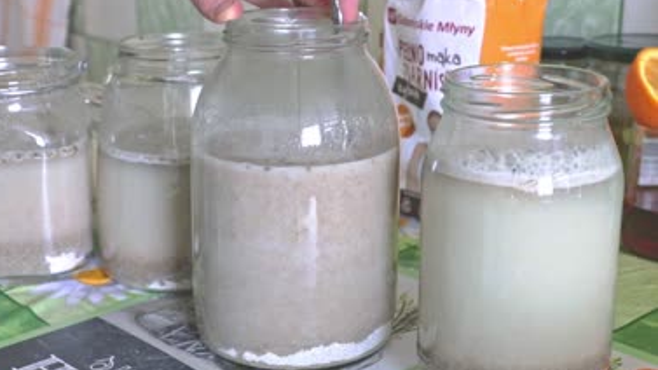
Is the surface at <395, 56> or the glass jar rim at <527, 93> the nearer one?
The glass jar rim at <527, 93>.
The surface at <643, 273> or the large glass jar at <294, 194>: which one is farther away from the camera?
The surface at <643, 273>.
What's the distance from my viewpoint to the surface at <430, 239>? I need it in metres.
0.811 metres.
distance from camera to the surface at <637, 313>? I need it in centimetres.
92.9 centimetres.
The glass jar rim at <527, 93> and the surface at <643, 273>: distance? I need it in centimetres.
25.7 centimetres.
